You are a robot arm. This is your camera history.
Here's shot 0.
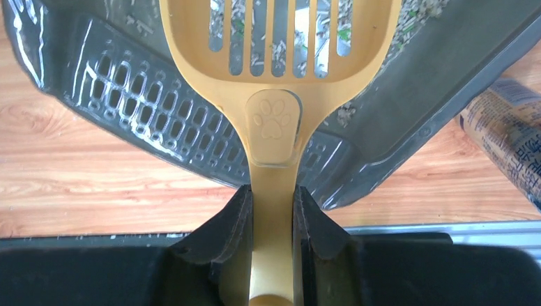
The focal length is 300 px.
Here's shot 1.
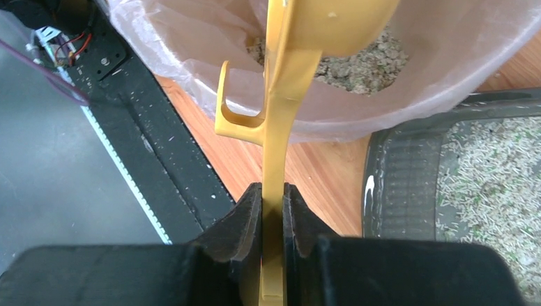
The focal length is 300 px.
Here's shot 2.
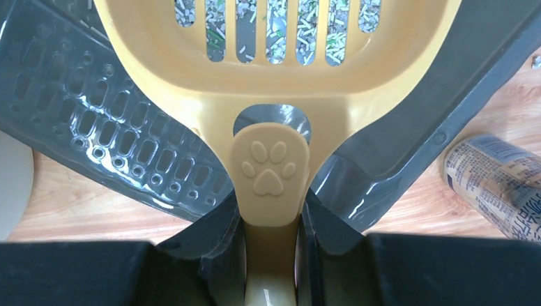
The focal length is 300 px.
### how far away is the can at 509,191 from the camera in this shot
179 mm

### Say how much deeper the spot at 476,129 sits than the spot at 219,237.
149 mm

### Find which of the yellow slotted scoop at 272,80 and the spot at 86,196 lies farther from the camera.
The spot at 86,196

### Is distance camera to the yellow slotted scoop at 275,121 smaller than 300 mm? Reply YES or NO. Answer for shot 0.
YES

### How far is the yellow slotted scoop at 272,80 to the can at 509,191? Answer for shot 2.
172 mm

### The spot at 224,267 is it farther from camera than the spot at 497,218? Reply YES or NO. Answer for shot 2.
NO

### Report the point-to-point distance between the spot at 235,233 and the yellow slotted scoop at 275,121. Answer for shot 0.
49 mm

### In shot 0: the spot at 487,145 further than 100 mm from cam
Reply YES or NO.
YES

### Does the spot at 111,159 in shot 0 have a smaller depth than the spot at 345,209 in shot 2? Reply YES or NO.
NO

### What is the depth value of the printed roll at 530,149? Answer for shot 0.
178 mm

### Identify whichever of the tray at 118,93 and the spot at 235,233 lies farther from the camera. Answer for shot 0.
The tray at 118,93

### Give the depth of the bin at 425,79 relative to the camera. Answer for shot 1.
155 mm

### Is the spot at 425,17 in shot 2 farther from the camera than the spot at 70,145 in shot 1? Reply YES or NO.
NO

